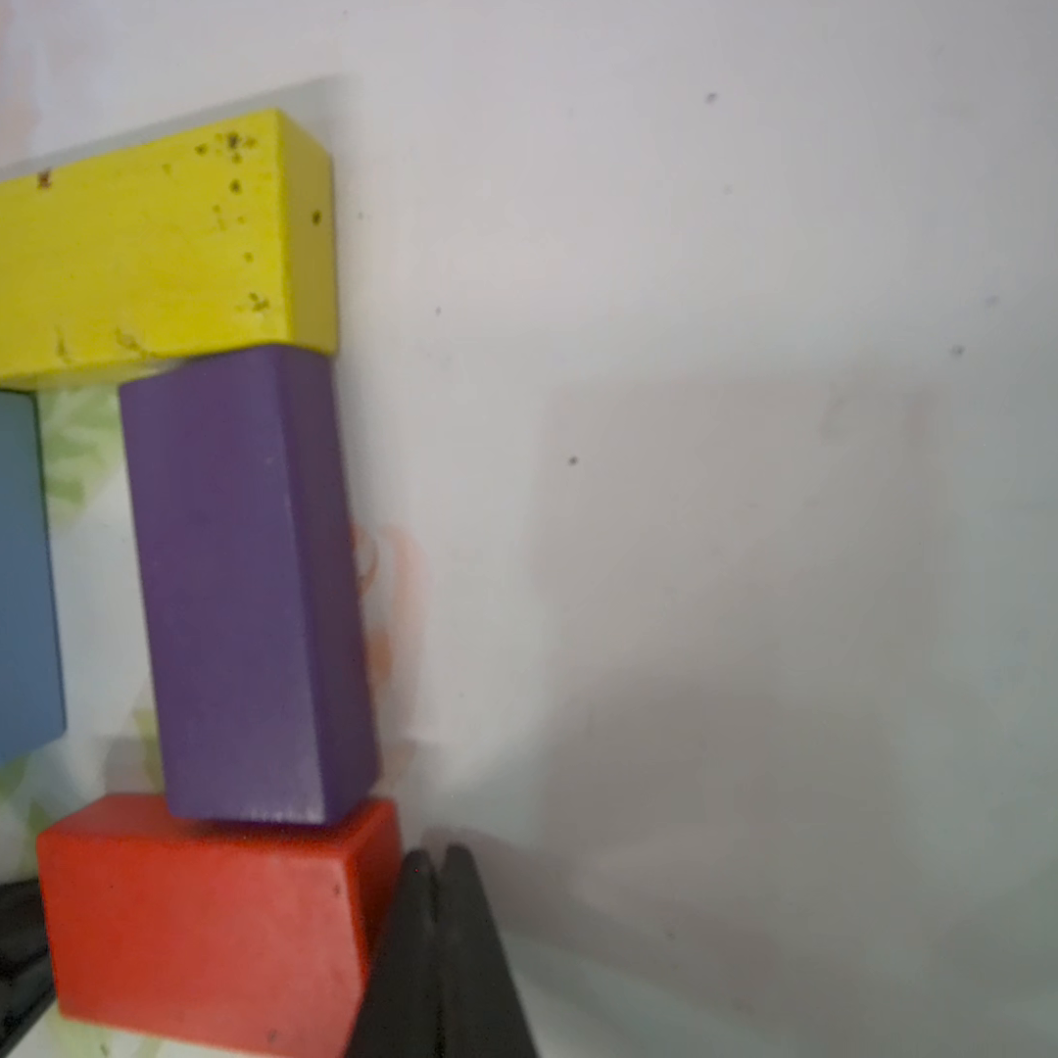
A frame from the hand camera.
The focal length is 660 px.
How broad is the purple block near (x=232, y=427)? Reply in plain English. It's about 3.1 centimeters across.
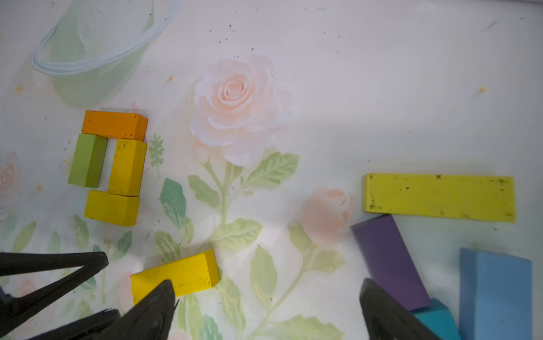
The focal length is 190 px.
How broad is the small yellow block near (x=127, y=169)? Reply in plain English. It's about 3.3 centimeters across.
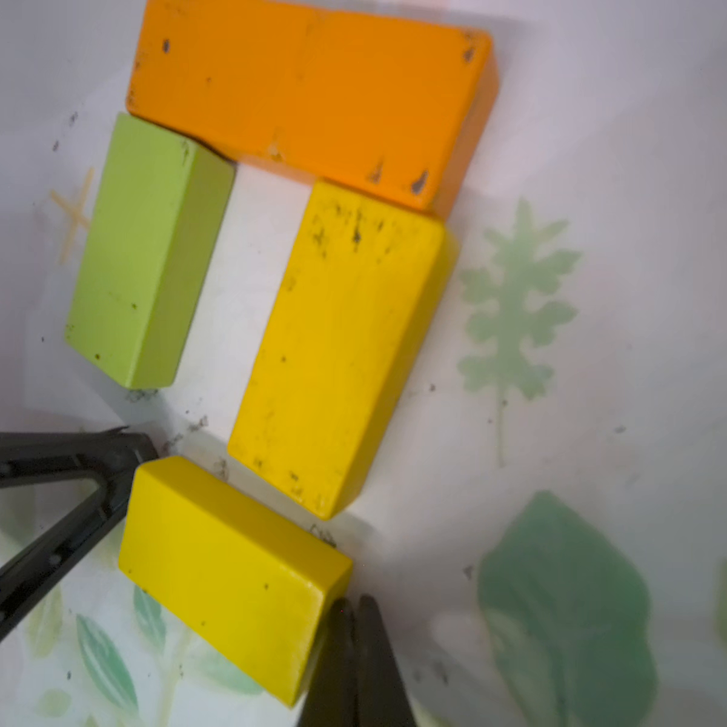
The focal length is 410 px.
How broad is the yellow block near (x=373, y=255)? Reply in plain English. It's about 3.1 centimeters across.
